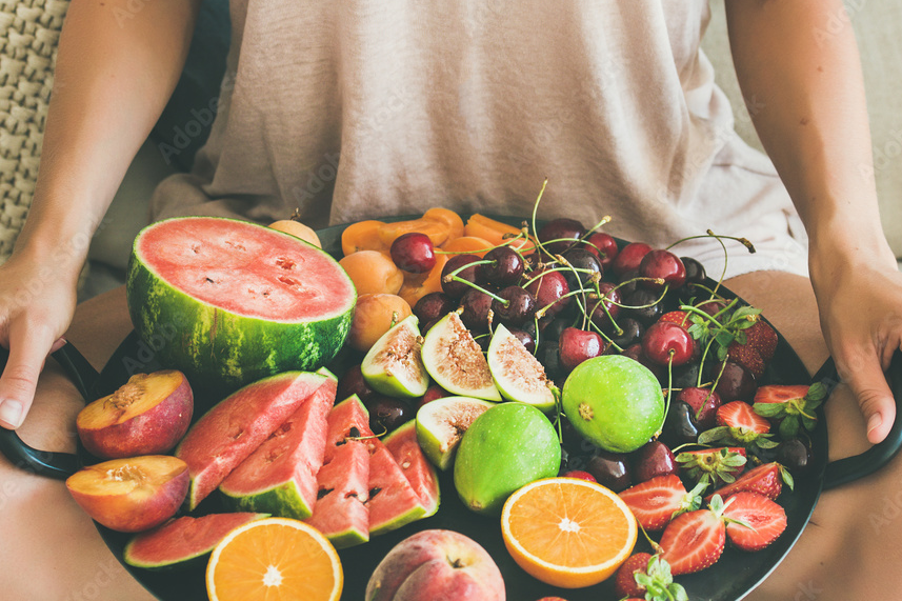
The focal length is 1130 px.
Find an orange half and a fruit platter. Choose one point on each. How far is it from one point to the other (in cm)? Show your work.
Orange half: pixel (567, 532), depth ≈ 60.9 cm
Fruit platter: pixel (442, 440), depth ≈ 65.9 cm
Offset in the image plane ≈ 8.1 cm
Depth offset = 65.9 - 60.9 = 5.0 cm
Total distance = √(offset in the image plane² + depth offset²) = √(8.1² + 5.0²) = 9.5 cm
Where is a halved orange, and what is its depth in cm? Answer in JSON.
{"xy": [274, 582], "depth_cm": 58.0}
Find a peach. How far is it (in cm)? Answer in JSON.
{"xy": [437, 597], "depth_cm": 55.8}
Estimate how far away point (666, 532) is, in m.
0.619
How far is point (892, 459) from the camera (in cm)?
65.3
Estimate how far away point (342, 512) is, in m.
0.617
